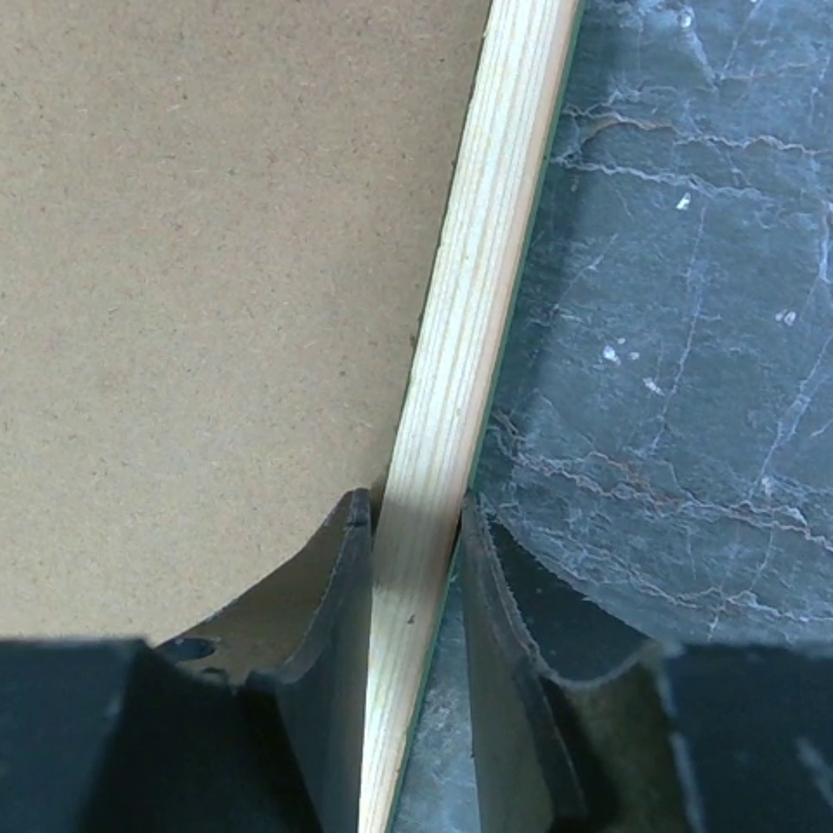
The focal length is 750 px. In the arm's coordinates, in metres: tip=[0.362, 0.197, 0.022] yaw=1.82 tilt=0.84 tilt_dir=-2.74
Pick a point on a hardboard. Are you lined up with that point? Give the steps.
Hardboard: at (68, 216)
Going straight down, the gripper lands at: (418, 505)
Offset right in the image ≈ -0.077 m
Offset up in the image ≈ 0.060 m
Image right, in the arm's axes = (cos(yaw), sin(yaw)) = (cos(1.82), sin(1.82)) = (-0.247, 0.969)
Image up, in the arm's axes = (-sin(yaw), cos(yaw)) = (-0.969, -0.247)
Move = offset right · image right + offset up · image up = -0.077 · (-0.247, 0.969) + 0.060 · (-0.969, -0.247) = (-0.039, -0.089) m
Target = tip + move = (0.362, 0.197) + (-0.039, -0.089) = (0.323, 0.108) m
Length of the move = √((-0.039)² + (-0.089)²) = 0.097 m
Lined up (within 0.02 m)? 0.097 ≥ 0.02, so no
